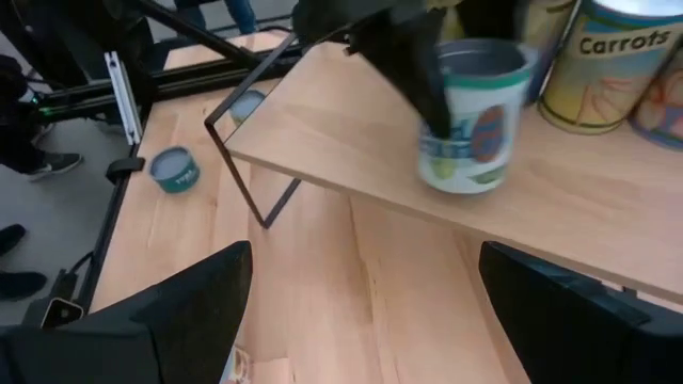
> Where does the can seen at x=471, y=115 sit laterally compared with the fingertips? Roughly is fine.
6 centimeters to the right
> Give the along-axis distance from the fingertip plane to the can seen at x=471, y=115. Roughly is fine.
10 centimeters
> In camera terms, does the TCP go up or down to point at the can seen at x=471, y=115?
up
